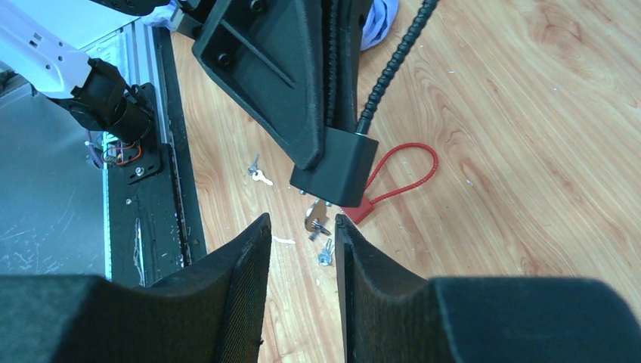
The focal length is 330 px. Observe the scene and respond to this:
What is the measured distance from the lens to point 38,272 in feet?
1.696

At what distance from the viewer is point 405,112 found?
44.8 cm

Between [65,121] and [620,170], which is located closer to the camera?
[620,170]

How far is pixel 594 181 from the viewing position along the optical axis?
1.159 ft

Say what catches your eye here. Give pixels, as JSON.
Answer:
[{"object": "red cable lock", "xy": [401, 170]}, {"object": "silver key", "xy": [317, 217]}]

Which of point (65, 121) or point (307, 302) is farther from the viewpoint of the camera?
point (65, 121)

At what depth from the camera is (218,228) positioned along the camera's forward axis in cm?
46.0

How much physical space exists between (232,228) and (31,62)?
0.306m

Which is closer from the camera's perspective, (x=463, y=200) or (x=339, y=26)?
(x=339, y=26)

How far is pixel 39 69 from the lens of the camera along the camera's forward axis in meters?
0.384

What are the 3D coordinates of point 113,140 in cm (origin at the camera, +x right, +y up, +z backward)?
(-36.9, 7.1, -58.3)

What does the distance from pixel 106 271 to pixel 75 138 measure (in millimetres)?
296

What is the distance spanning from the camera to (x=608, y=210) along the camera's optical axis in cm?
34.0

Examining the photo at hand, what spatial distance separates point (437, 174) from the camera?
1.325ft

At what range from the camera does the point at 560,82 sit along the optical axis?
0.404 metres

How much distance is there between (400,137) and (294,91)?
31.8 cm

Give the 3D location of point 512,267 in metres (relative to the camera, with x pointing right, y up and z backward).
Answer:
(0.208, -0.094, -0.345)

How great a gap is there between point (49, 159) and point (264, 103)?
670mm
